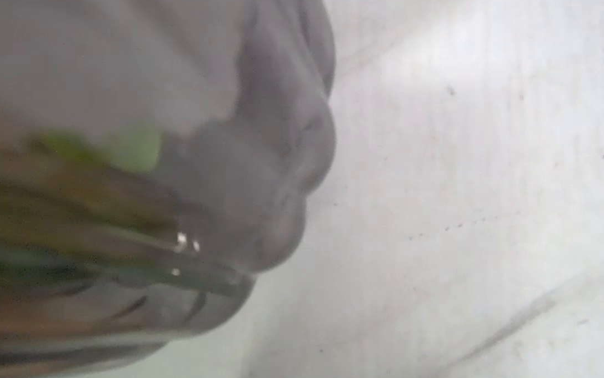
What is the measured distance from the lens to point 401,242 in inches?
3.76

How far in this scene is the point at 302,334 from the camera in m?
0.096

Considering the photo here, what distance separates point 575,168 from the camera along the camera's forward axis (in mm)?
92

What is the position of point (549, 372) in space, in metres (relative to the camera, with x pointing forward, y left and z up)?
(0.085, -0.064, -0.044)

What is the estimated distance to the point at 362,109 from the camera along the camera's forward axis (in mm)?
103

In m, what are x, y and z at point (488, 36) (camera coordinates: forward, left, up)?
(0.101, -0.050, 0.038)

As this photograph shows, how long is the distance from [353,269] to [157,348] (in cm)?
5.4

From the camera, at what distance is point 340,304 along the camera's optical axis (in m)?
0.095

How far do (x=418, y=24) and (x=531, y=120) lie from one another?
0.127 feet

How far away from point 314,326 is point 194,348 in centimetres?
3.2

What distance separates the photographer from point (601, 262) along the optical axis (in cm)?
8.7

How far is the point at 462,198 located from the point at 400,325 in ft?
0.116

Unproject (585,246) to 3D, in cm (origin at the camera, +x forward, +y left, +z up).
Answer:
(8.9, -7.4, -1.4)

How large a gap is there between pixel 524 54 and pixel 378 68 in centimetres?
3.9

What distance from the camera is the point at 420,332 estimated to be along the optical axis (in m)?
0.091

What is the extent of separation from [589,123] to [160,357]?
0.128m

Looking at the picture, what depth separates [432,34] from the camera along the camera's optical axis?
0.103 metres

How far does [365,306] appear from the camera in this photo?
0.309ft
